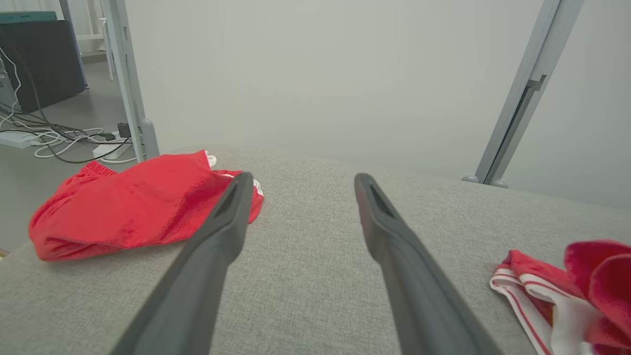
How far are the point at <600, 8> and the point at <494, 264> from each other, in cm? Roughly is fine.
60 cm

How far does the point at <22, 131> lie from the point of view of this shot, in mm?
1197 mm

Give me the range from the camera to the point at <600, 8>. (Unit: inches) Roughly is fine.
18 in

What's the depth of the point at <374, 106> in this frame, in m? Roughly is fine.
0.66 m

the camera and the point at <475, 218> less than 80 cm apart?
yes

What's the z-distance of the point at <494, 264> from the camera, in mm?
251 mm

